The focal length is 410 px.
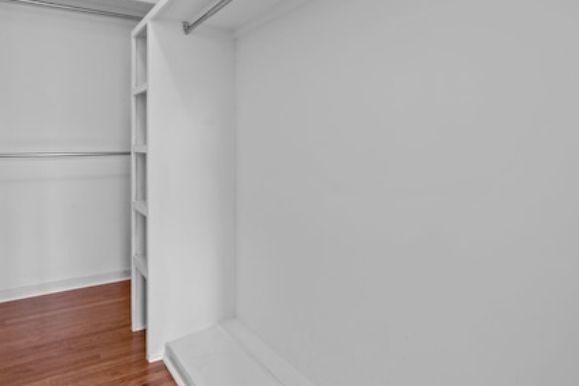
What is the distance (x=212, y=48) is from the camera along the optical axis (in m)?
2.42

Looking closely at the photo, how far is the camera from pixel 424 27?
1300 mm

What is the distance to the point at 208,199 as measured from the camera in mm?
2520

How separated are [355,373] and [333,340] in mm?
165

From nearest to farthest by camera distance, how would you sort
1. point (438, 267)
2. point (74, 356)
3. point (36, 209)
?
point (438, 267), point (74, 356), point (36, 209)

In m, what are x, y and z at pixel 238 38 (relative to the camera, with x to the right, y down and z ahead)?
(-0.31, -0.96, 2.46)

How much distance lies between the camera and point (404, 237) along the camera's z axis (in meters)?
1.46

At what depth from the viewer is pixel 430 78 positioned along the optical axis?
1.30 m

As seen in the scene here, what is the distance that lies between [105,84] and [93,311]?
1.81 meters

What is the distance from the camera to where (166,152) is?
235 cm

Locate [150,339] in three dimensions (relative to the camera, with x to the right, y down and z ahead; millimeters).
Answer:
(-783, 813, 2404)

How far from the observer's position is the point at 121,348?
2.54 metres

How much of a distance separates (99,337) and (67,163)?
58.8 inches

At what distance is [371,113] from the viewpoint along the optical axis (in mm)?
1547

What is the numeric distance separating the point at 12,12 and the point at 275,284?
283cm

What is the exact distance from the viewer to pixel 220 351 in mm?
2347

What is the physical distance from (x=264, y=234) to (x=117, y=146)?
1904 millimetres

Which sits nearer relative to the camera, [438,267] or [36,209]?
[438,267]

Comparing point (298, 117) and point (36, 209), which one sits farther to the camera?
point (36, 209)

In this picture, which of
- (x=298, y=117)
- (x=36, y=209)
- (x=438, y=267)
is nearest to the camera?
(x=438, y=267)

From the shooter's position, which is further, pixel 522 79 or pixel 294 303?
pixel 294 303

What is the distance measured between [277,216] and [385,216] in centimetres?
79

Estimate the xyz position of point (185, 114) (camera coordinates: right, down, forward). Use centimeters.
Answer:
(-61, -47, 239)
